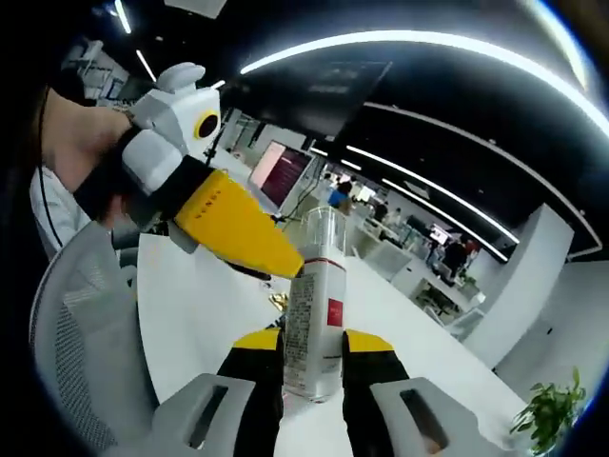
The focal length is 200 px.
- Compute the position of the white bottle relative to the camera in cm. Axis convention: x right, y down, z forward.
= -0.2, 4.2, 10.2
